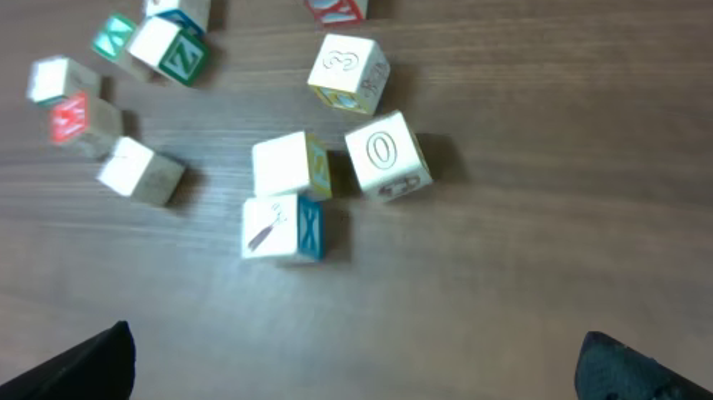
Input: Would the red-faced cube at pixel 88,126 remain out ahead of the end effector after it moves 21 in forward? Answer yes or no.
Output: no
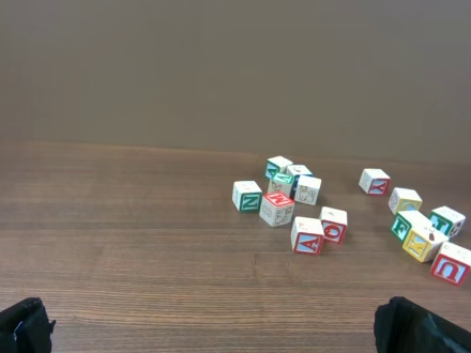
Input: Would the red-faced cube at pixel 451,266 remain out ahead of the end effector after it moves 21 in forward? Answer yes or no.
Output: no
